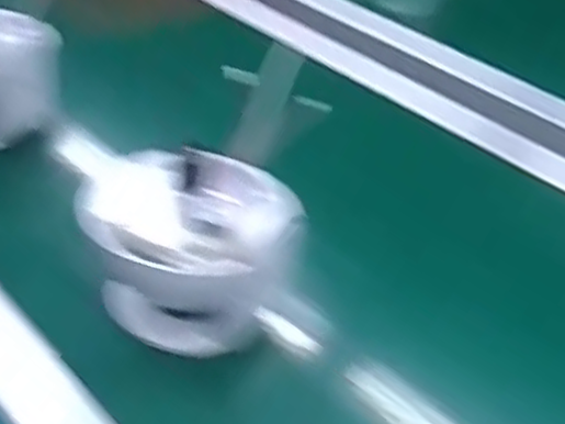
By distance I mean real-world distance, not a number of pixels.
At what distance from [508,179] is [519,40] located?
2.262 ft

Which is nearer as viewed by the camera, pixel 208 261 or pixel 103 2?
pixel 208 261

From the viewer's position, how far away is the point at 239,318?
19.51 inches

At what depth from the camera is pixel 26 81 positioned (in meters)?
0.63

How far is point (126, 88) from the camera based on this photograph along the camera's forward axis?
1035mm

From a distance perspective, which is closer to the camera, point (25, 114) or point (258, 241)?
point (258, 241)

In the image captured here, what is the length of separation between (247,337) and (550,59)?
0.83 meters

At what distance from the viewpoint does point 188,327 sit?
1.655ft

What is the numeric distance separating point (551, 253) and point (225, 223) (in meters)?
0.25

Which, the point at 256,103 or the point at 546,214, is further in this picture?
the point at 546,214

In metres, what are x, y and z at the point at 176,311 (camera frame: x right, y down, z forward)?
(-0.065, 0.061, 0.501)

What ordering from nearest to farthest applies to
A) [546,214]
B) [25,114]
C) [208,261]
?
1. [208,261]
2. [546,214]
3. [25,114]

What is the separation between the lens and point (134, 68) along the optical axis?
1025 mm

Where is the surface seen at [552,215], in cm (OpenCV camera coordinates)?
(17.8, 0.3, 58.3)

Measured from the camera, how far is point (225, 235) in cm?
45.2

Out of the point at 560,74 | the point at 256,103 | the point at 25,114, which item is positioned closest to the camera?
the point at 256,103

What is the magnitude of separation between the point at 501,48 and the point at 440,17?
0.332 feet

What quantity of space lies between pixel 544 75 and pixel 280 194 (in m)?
0.81

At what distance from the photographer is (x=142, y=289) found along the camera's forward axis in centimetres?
52.0

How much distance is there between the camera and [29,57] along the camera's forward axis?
0.62 metres

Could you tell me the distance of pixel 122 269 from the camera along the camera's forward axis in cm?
52.3

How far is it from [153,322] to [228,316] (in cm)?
5.1

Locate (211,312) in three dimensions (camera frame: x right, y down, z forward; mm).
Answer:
(-43, 60, 493)
